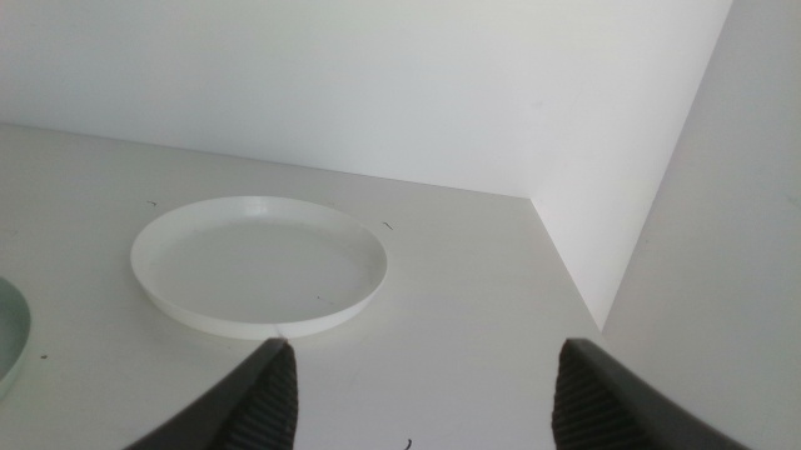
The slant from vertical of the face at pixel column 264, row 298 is 89 degrees.
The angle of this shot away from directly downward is 64 degrees.
